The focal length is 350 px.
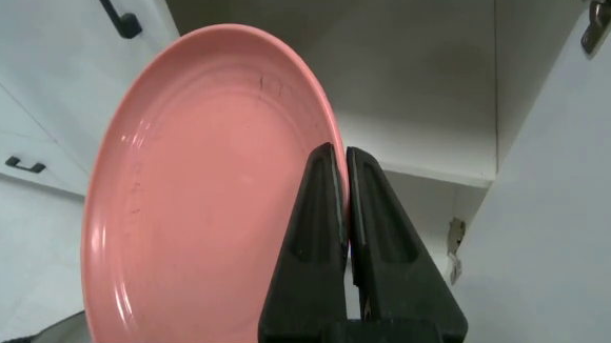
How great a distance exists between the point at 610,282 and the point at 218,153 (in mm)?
221

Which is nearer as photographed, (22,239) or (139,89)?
(139,89)

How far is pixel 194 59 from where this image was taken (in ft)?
0.557

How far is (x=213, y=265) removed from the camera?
0.546 ft

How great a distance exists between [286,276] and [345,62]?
595 mm

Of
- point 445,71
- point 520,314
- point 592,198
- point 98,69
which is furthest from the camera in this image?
point 445,71

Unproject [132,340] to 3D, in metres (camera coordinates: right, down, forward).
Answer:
(-0.089, 0.087, 0.182)

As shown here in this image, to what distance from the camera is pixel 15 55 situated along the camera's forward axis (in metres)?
0.496

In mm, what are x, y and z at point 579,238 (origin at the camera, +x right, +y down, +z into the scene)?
(176, 43, 215)

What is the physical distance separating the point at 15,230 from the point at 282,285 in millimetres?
1199

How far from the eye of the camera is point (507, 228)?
1.102 ft

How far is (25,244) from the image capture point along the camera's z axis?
3.070ft

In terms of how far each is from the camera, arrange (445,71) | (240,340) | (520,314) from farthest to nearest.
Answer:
1. (445,71)
2. (520,314)
3. (240,340)

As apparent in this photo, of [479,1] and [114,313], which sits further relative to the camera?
[479,1]

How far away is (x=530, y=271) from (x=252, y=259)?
24.7cm

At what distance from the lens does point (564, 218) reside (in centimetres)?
23.5

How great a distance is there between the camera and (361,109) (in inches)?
21.43

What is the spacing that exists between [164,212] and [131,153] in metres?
0.041

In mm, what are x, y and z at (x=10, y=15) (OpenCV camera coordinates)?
(-365, -193, 433)

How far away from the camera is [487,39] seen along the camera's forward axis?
24.30 inches

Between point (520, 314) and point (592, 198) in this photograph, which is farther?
point (520, 314)

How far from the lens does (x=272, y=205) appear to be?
0.502ft

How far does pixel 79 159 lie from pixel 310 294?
77.9 centimetres
